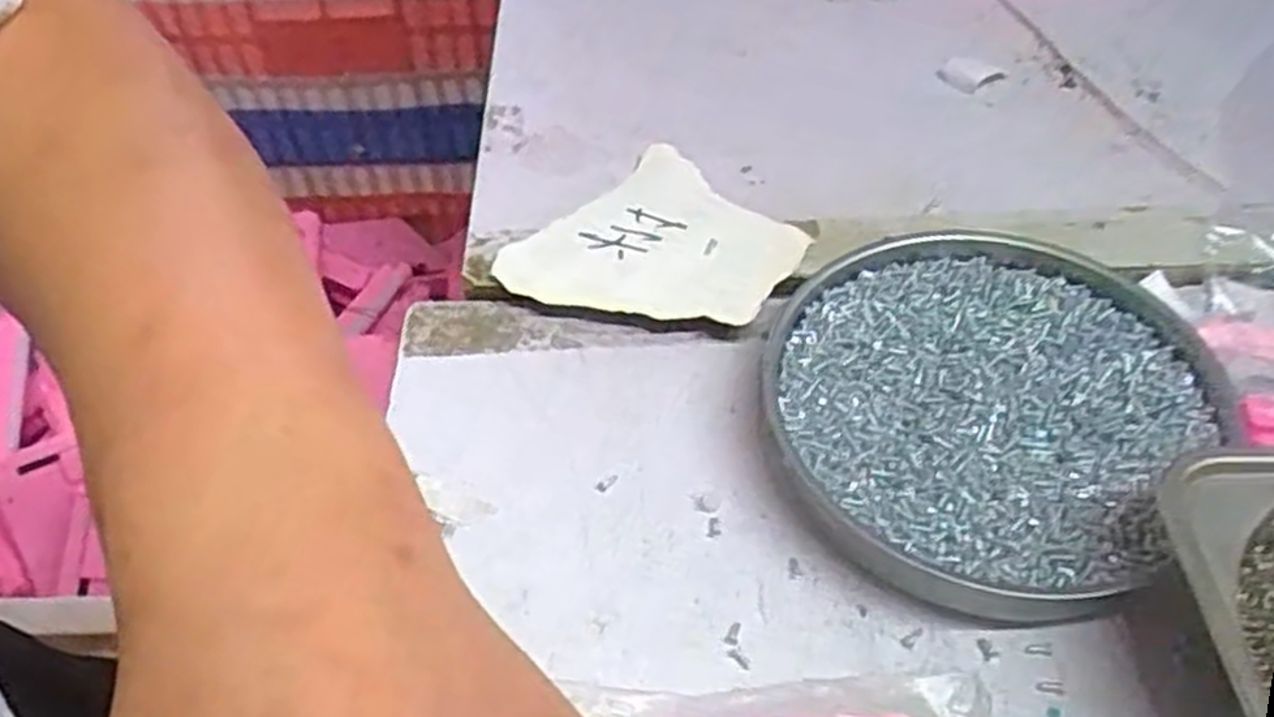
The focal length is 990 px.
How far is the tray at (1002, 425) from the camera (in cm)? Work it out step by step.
Edge pixels: (769, 425), (1243, 428)
Actual size ≈ 15.0 cm
Size in the image = √((1243 - 769)² + (428 - 425)²) = 474 px
Distance from the camera = focal length × actual size / size in the image = 990 × 15.0 / 474 = 31.3 cm
